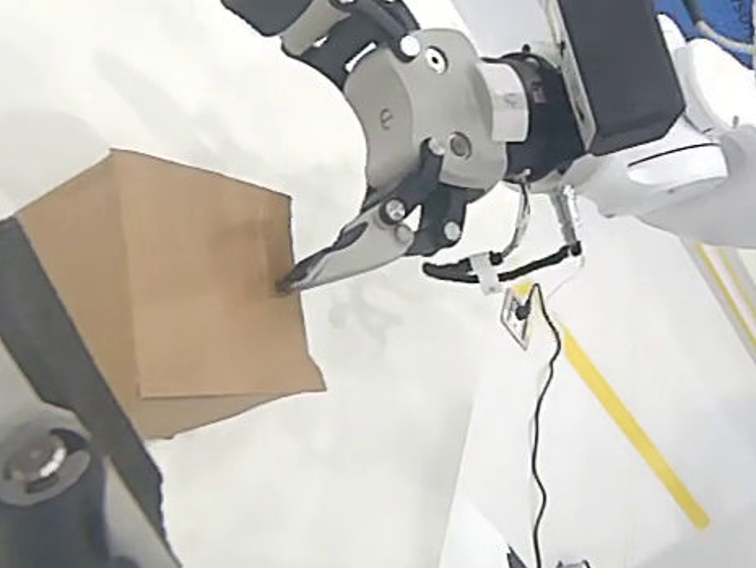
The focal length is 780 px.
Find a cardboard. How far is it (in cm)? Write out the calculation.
Position in the image: (163, 257)
Opposite edges: (121, 149), (257, 405)
Apparent span = √((257 - 121)² + (405 - 149)²) = 290 px
True span ≈ 9.8 cm
Depth = focal length · true span / apparent span = 780 · 9.8 / 290 = 26.4 cm
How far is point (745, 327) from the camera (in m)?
3.95
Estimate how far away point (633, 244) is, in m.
2.97
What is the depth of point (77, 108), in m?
0.33
